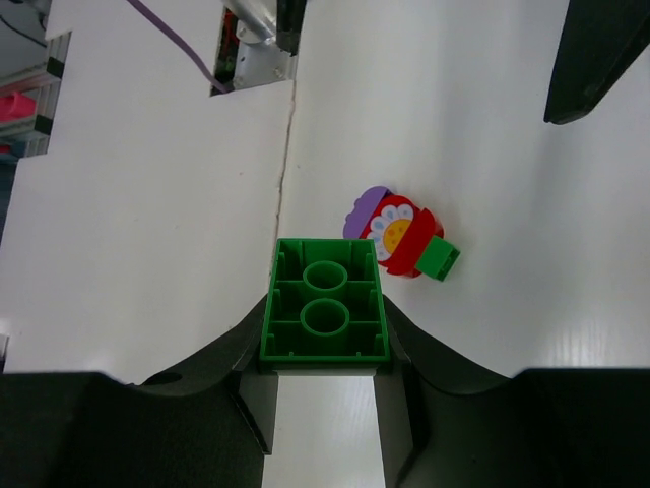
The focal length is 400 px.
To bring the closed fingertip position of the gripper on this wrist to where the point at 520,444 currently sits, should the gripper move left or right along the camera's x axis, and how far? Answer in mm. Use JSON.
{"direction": "right", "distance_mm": 22}

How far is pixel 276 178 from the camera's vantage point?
0.447m

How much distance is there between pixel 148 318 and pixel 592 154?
50.5 centimetres

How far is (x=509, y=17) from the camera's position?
35.8cm

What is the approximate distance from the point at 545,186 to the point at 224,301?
340 mm

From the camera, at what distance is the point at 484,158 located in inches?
13.67

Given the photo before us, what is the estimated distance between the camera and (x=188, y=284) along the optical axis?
48.3 centimetres

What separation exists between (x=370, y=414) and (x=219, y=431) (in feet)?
1.052

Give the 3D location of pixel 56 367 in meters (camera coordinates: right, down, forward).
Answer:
(-0.404, 0.174, 0.578)

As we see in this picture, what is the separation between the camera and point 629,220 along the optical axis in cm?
29.0

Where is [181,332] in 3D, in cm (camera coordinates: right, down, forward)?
(-18.0, 10.0, 47.4)

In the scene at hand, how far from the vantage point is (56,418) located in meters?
0.032

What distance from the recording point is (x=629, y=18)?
0.307 feet

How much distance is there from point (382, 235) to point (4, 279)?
2.325 ft

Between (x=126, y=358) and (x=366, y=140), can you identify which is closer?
(x=366, y=140)

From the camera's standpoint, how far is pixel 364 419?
358mm

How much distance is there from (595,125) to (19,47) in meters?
1.417

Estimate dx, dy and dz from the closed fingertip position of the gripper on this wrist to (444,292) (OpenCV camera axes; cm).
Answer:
(9.9, 1.6, 19.5)

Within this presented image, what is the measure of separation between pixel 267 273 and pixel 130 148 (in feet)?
1.065

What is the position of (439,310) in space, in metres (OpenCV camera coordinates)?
(0.092, 0.053, 0.343)

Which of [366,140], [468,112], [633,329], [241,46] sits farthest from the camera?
[241,46]

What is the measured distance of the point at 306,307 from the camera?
109 millimetres

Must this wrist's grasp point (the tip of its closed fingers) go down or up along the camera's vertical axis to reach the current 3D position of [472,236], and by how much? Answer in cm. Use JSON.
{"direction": "up", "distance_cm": 3.2}

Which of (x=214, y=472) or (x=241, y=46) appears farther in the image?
(x=241, y=46)

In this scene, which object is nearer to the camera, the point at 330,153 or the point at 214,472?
the point at 214,472

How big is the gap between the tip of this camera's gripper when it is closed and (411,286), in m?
0.222

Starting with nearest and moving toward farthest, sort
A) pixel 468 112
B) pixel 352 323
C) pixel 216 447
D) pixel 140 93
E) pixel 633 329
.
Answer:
pixel 216 447
pixel 352 323
pixel 633 329
pixel 468 112
pixel 140 93
